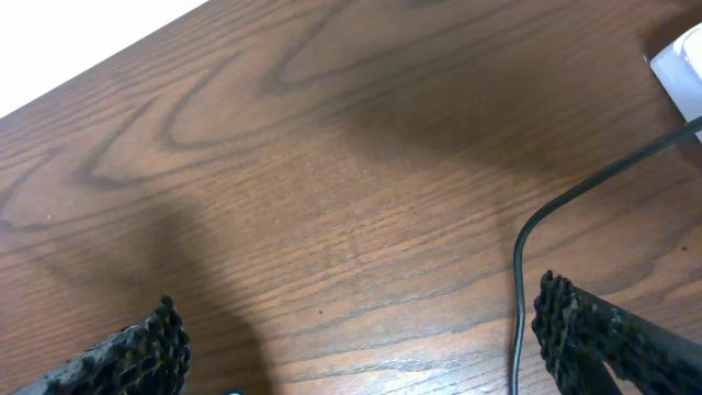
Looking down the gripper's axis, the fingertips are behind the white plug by fifteen centimetres.
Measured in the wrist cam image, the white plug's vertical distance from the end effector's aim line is six centimetres up.
